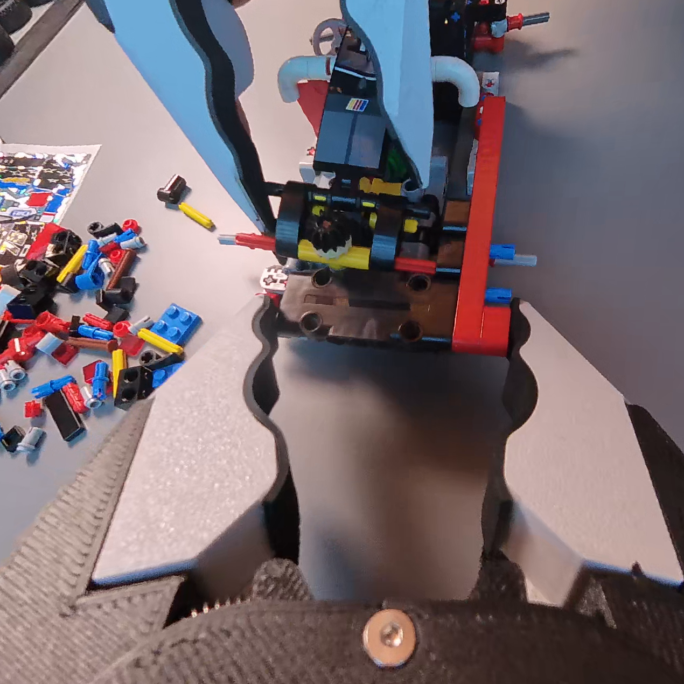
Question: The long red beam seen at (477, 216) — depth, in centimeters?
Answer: Estimated at 13.6 cm.

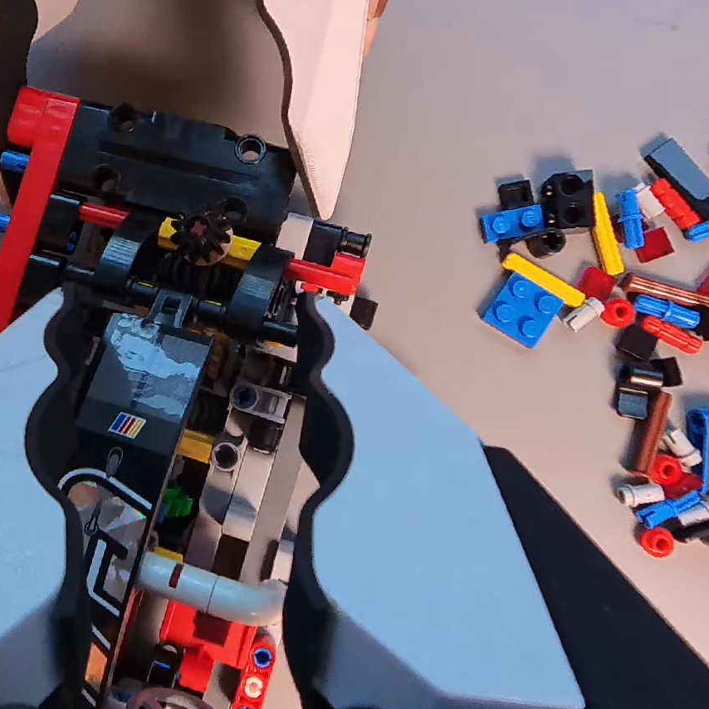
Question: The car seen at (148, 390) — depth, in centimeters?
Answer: Estimated at 13.2 cm.

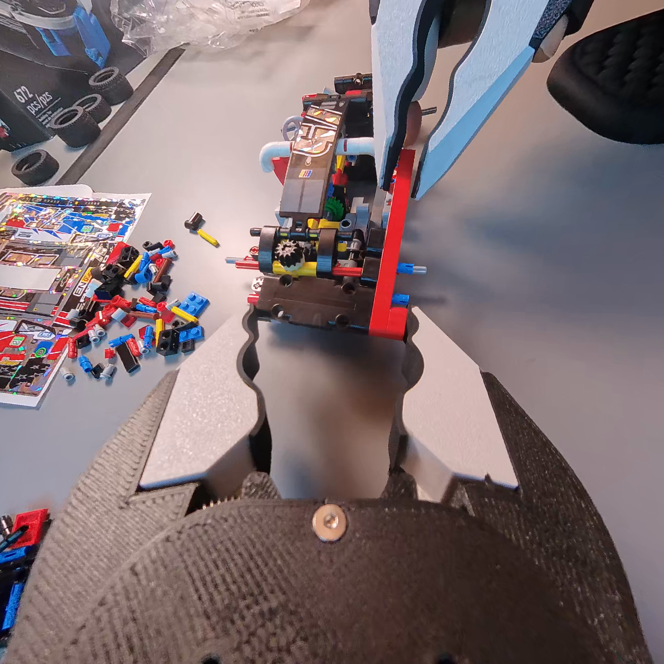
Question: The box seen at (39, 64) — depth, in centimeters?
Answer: Estimated at 32.4 cm.

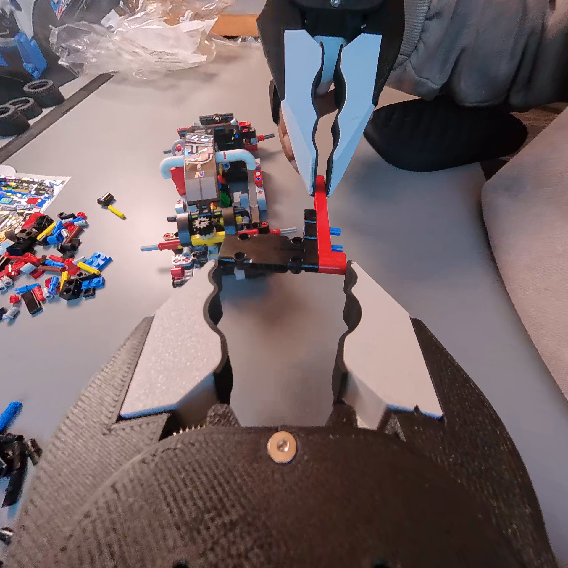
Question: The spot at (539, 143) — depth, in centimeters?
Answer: Estimated at 19.4 cm.

